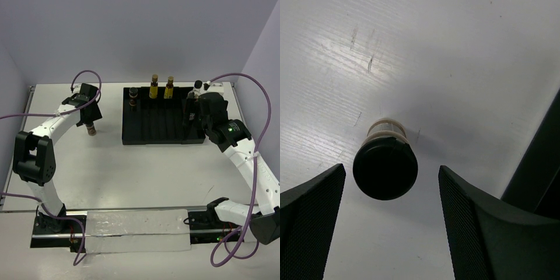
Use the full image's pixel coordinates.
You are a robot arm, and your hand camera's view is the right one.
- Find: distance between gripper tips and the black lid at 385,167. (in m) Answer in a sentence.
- From the fingertips, the distance to the black lid at 385,167 comes to 0.011 metres.
